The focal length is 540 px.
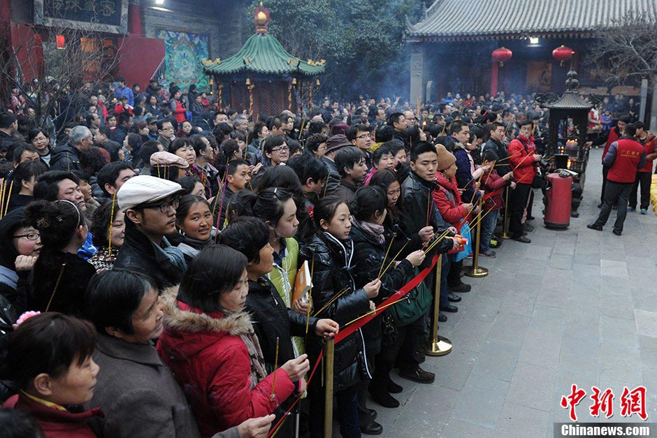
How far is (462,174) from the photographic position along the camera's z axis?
5.55m

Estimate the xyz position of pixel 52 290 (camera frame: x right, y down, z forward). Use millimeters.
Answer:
(-1103, 285, 2160)

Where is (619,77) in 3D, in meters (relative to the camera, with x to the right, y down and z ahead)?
(9.12, -4.44, 16.95)

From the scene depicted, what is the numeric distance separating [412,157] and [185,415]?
112 inches

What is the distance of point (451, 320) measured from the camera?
468 cm

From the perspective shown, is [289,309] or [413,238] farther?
[413,238]

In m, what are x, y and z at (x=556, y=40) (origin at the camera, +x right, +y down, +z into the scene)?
(8.08, -6.33, 19.22)

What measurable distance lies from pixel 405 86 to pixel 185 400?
21.6 meters

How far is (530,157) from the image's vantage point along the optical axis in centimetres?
655

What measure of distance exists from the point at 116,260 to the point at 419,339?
2.27 metres

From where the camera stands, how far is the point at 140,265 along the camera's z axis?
231 centimetres

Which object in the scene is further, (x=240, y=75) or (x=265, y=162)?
(x=240, y=75)

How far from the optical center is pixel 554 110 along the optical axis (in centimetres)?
891

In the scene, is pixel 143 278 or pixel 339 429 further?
pixel 339 429

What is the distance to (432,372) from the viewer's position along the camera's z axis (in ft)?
12.6

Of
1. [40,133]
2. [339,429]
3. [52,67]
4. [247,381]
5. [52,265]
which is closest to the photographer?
[247,381]

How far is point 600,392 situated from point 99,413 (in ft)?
10.7

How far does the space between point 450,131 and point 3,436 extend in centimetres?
577

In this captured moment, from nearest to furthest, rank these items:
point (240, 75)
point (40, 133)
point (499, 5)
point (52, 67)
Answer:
1. point (40, 133)
2. point (52, 67)
3. point (240, 75)
4. point (499, 5)

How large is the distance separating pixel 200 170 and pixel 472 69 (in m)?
18.2

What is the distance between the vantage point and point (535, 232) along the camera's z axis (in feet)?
24.0

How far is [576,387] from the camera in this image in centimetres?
360

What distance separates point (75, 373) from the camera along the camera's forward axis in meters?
1.45
